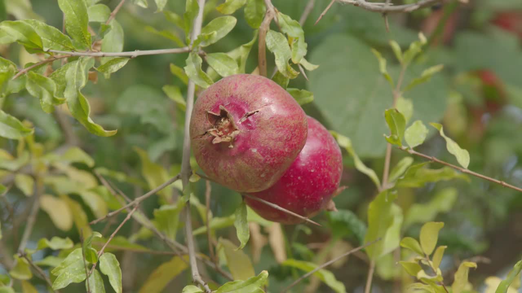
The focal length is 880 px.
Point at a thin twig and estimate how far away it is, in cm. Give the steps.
Position in the image: (138, 200)
Edges: (89, 224), (179, 176)
Size in the image = sqrt((179 - 89)**2 + (224 - 176)**2) = 102 px
Real size ~ 6.9 cm
Distance from the camera = focal length * real size / size in the image = 880 * 6.9 / 102 = 59.5 cm
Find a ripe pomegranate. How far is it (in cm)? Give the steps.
Position in the image: (246, 132)
Edges: (231, 189), (261, 76)
Size in the image = sqrt((261 - 231)**2 + (189 - 76)**2) = 117 px
Real size ~ 7.5 cm
Distance from the camera = focal length * real size / size in the image = 880 * 7.5 / 117 = 56.4 cm
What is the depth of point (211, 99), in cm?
57.2
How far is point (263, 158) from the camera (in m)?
0.563
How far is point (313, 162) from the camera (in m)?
0.624
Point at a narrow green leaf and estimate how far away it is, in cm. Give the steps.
Position in the image: (318, 274)
Edges: (287, 259), (346, 288)
Size in the image = sqrt((346 - 287)**2 + (288 - 259)**2) = 66 px
Real size ~ 5.0 cm
Distance from the camera = focal length * real size / size in the image = 880 * 5.0 / 66 = 66.7 cm
